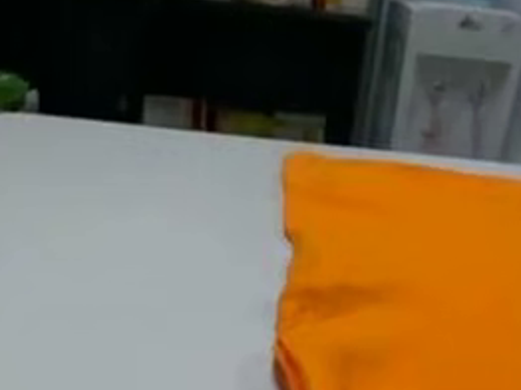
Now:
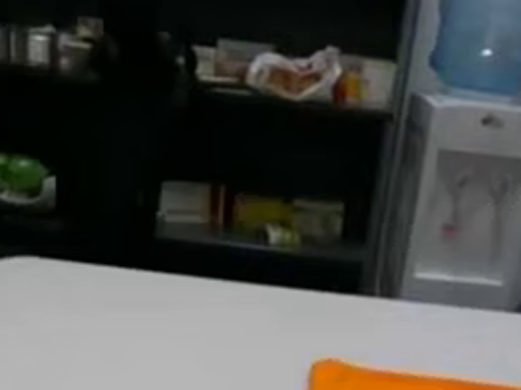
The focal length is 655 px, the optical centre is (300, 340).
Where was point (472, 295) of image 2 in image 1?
hidden
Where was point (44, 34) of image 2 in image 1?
out of view
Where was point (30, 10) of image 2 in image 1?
out of view
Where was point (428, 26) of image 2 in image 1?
out of view
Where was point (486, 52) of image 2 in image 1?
out of view
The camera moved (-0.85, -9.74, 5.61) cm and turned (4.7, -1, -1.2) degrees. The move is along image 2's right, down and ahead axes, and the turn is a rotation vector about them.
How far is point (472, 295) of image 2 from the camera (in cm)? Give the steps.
Match in image 1: hidden, so can't triangulate
Depth ≈ 170.7 cm
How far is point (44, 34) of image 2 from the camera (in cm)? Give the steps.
Match in image 1: out of view, so can't triangulate
Depth ≈ 156.4 cm
